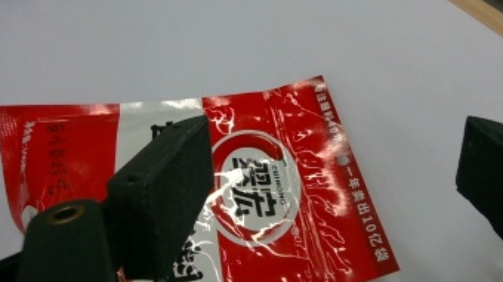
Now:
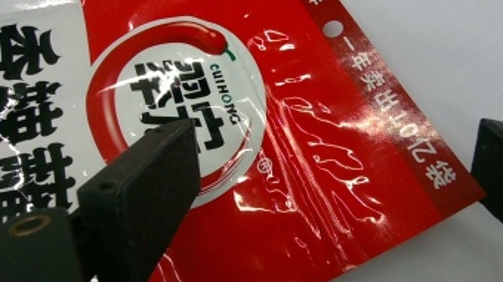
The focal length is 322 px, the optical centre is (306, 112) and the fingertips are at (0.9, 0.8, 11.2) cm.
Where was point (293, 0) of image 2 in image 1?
[323, 136]
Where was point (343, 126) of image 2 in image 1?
[338, 217]
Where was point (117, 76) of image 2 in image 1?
[221, 163]
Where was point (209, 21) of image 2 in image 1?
[274, 137]
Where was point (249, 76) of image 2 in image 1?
[293, 177]
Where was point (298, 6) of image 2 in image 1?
[325, 141]
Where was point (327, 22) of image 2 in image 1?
[340, 156]
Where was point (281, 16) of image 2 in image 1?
[315, 145]
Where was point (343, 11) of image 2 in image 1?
[350, 151]
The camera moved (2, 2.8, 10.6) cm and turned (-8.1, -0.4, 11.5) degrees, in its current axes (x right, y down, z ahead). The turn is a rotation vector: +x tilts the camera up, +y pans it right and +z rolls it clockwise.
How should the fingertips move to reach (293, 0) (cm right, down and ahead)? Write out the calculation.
In image 1: (323, 136)
Lens distortion: small
Without the rotation = (323, 136) rotated by (8.1, 0.4, -11.5) degrees = (325, 87)
Parallax in y = 87 - 0 = 87 px
Pixels from centre = 87 - 112 = -25 px
Depth = (focal length × move down - pixels from centre × move ahead) / parallax = (322 × 2.8 - (-25) × 10.6) / 87 = (901.6 - (-265)) / 87 = 1166.6 / 87 = 13.4 cm
Right of the camera = (x - centre x) × depth / focal length = (293 - 306) × 13.4 / 322 = -0.5 cm
Down from the camera = (y - centre y) × depth / focal length = (0 - 112) × 13.4 / 322 = -4.7 cm
From the fingertips = (right, down, depth) - fingertips = (-0.5, -4.7, 13.4) - (0.9, 0.8, 11.2) = (-1.4, -5.5, 2.2) cm
Between the fingers? no
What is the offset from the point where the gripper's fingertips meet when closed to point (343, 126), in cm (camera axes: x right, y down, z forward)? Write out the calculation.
In image 1: (338, 217)
Lens distortion: small
Without the rotation = (338, 217) rotated by (8.1, 0.4, -11.5) degrees = (354, 161)
Parallax in y = 161 - 126 = 35 px
Pixels from centre = 161 - 112 = 49 px
Depth = (focal length × move down - pixels from centre × move ahead) / parallax = (322 × 2.8 - 49 × 10.6) / 35 = (901.6 - 519.4) / 35 = 382.2 / 35 = 10.9 cm
Right of the camera = (x - centre x) × depth / focal length = (343 - 306) × 10.9 / 322 = 1.3 cm
Down from the camera = (y - centre y) × depth / focal length = (126 - 112) × 10.9 / 322 = 0.5 cm
From the fingertips = (right, down, depth) - fingertips = (1.3, 0.5, 10.9) - (0.9, 0.8, 11.2) = (0.4, -0.3, -0.3) cm
Between the fingers? yes
